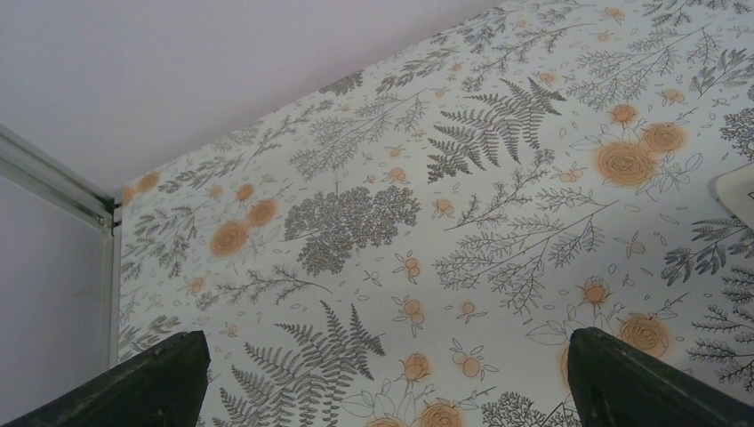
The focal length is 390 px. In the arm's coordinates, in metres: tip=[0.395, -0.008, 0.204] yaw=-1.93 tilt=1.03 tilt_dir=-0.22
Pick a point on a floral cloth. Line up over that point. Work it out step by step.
Floral cloth: pixel (464, 209)
Spot straight below the gripper: (455, 421)
Error right in the image ≈ 0.026 m
Error up in the image ≈ 0.161 m
Image right, in the arm's axes = (cos(yaw), sin(yaw)) = (cos(-1.93), sin(-1.93)) = (-0.352, -0.936)
Image up, in the arm's axes = (-sin(yaw), cos(yaw)) = (0.936, -0.352)
Move = error right × image right + error up × image up = 0.026 × (-0.352, -0.936) + 0.161 × (0.936, -0.352) = (0.142, -0.081) m
Target = tip + move = (0.395, -0.008) + (0.142, -0.081) = (0.537, -0.089) m
Length of the move = √(0.142² + (-0.081)²) = 0.163 m
Lined up before the move (within 0.02 m)? 0.163 ≥ 0.02, so no
